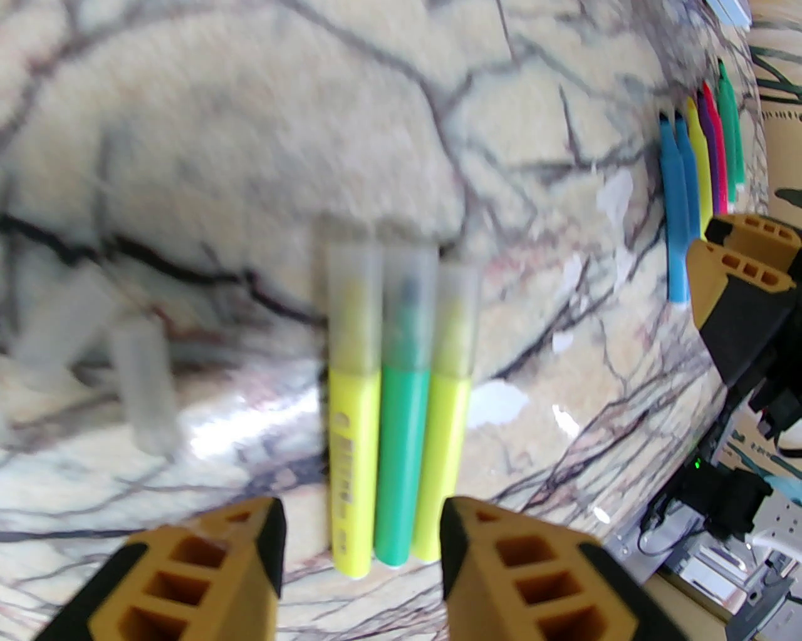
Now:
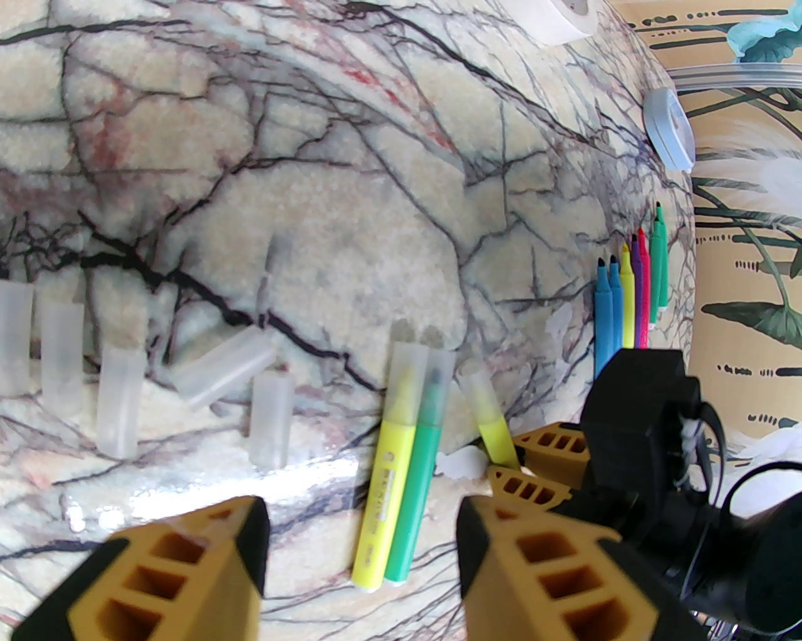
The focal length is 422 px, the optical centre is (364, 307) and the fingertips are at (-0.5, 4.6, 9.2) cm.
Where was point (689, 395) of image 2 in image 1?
out of view
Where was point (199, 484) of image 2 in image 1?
[97, 469]
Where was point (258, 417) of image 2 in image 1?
[127, 383]
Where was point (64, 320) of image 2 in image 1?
out of view
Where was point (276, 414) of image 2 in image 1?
[141, 379]
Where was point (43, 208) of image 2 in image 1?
out of view
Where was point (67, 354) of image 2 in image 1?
out of view
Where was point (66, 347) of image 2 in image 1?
out of view
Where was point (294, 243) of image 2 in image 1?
[137, 132]
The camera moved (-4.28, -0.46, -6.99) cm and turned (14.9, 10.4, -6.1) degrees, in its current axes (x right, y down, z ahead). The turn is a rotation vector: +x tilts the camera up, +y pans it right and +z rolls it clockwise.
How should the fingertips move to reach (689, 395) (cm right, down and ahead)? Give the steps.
Same point in image 1: out of view, so can't triangulate
Depth by eye ≈ 11.4 cm
Right of the camera ≈ 12.0 cm
Down from the camera ≈ 3.3 cm
Offset = (right, down, depth) - fingertips = (12.0, 3.3, 11.4) - (-0.5, 4.6, 9.2) = (12.5, -1.3, 2.2) cm
Between the fingers? no
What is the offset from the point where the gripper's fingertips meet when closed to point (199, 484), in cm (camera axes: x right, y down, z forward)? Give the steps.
Same point in image 1: (97, 469)
Lens distortion: too large to triangulate
Depth by eye ≈ 14.0 cm
Right of the camera ≈ -6.3 cm
Down from the camera ≈ 6.8 cm
Offset = (right, down, depth) - fingertips = (-6.3, 6.8, 14.0) - (-0.5, 4.6, 9.2) = (-5.8, 2.2, 4.8) cm
Between the fingers? no
